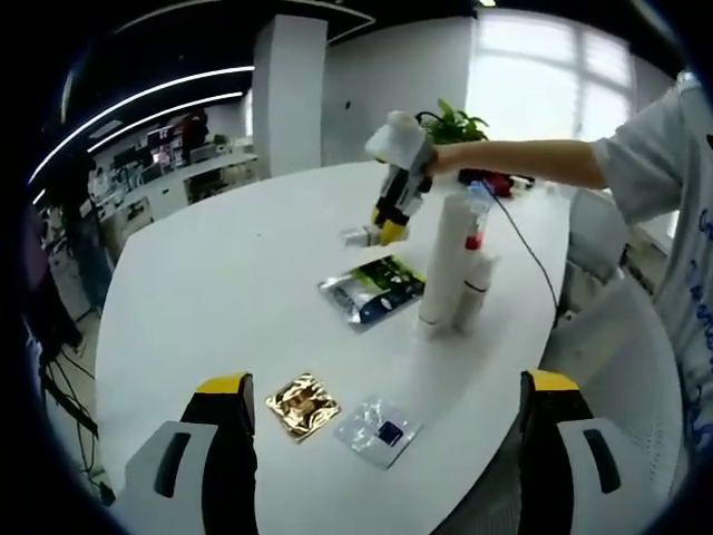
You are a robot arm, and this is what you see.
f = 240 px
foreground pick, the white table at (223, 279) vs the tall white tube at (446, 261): the tall white tube
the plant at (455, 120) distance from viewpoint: 83cm
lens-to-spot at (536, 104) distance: 133cm
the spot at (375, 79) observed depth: 210cm
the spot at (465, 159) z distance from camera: 30cm
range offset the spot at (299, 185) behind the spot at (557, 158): 60cm
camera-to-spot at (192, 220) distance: 59cm
